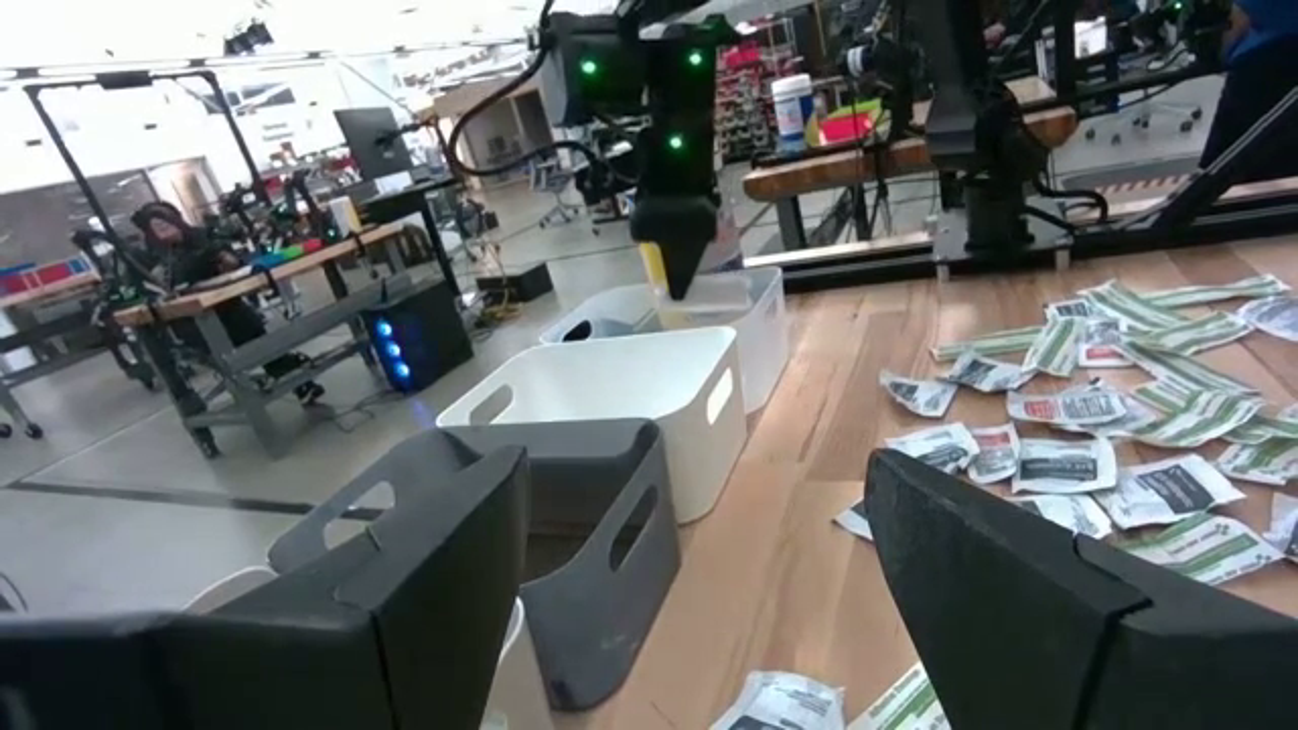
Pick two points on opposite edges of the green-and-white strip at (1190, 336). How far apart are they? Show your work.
Physical size ~ 7.0 cm
Opposite edges: (1152, 348), (1243, 321)
Size in the image = sqrt((1243 - 1152)**2 + (348 - 321)**2) = 95 px
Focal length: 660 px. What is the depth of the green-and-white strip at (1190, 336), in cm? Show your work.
Distance from the camera = focal length * physical size / size in the image = 660 * 7.0 / 95 = 48.6 cm
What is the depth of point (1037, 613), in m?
0.068
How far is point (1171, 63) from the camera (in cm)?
157.2
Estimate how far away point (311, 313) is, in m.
3.250
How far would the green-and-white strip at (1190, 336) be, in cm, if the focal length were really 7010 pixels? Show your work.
Distance from the camera = focal length * physical size / size in the image = 7010 * 7.0 / 95 = 516.5 cm
